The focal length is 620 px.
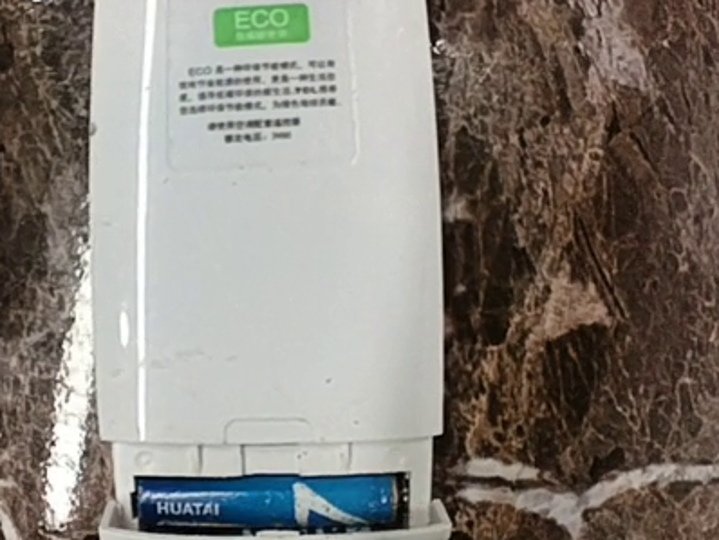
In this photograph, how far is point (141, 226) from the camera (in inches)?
3.46

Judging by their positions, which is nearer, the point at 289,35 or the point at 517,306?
the point at 289,35

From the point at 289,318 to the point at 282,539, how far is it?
0.034m

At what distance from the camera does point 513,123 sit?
0.114 meters

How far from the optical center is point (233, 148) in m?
0.090

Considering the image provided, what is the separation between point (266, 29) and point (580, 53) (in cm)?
6.6

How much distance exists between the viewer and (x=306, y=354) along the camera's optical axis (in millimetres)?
91

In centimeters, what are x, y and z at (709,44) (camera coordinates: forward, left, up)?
(12.2, -8.2, 5.0)

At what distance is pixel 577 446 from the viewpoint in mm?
115

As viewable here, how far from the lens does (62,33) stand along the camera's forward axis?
0.104 meters

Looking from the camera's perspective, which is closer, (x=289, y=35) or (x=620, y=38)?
(x=289, y=35)

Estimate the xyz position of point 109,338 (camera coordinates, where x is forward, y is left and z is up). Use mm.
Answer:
(87, 37, -11)

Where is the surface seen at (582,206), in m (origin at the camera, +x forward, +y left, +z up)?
(0.116, -0.044, 0.012)

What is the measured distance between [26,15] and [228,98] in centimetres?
5.4

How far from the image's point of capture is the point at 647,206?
0.118m

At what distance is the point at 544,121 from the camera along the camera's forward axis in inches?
4.54

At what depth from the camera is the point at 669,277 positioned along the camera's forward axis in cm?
11.8

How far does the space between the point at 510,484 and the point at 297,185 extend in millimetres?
70

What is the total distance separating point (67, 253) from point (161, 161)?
3.1cm

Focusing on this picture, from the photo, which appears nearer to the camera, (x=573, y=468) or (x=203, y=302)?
(x=203, y=302)
